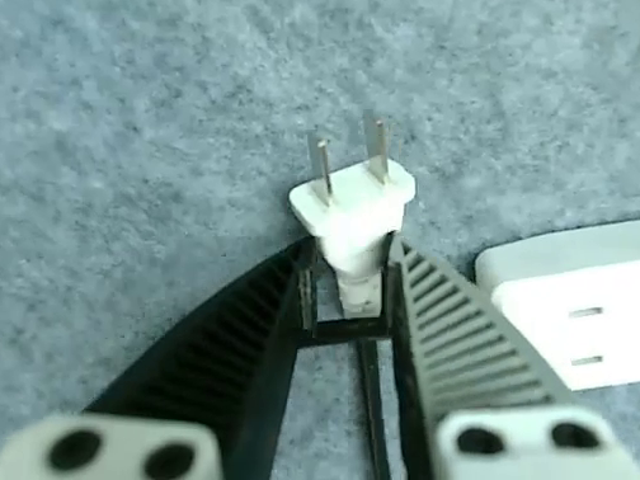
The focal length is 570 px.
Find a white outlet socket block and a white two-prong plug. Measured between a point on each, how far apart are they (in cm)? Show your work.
White outlet socket block: at (615, 300), depth ≈ 12.0 cm
White two-prong plug: at (351, 206), depth ≈ 11.7 cm
Offset across the image ≈ 5.8 cm
Depth offset = 12.0 - 11.7 = 0.3 cm
Distance = √(offset across the image² + depth offset²) = √(5.8² + 0.3²) = 5.8 cm
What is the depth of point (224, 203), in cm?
12.6
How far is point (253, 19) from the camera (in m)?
0.110
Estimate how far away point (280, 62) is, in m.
0.114
